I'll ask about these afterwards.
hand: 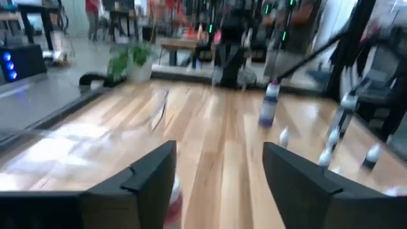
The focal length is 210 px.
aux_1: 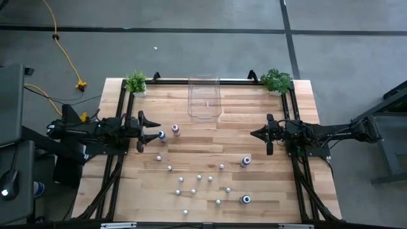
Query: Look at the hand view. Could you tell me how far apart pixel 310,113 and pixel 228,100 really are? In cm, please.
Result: 21.6 cm
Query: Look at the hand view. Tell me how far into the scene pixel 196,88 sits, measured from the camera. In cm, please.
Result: 63.1 cm
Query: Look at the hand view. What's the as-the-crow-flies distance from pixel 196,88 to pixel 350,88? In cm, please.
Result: 47.6 cm
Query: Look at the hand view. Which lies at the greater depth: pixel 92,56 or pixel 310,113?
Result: pixel 92,56
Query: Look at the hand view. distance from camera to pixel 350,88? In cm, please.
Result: 63.3 cm
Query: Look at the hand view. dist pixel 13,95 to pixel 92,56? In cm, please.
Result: 328.1 cm
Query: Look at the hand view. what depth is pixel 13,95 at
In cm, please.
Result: 50.5 cm
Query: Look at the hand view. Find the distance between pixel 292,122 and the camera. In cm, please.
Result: 48.6 cm
